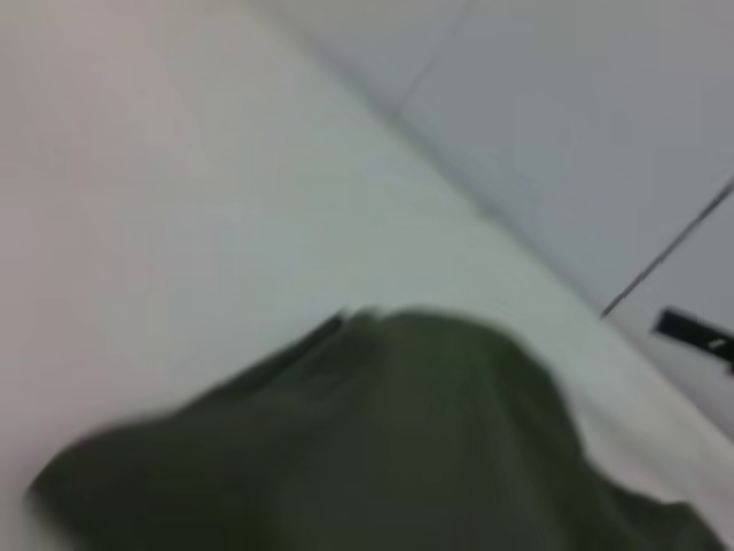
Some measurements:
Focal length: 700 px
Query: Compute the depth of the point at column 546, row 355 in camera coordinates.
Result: Roughly 60 centimetres.
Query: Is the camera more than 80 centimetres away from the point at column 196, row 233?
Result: no
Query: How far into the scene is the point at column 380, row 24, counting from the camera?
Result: 92 centimetres, roughly.
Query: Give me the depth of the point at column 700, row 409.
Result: I'd estimate 74 centimetres.
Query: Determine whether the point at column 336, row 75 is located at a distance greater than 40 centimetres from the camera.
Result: yes
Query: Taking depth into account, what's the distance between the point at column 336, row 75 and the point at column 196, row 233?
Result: They're about 59 centimetres apart.
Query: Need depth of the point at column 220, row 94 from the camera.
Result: 62 centimetres or so.
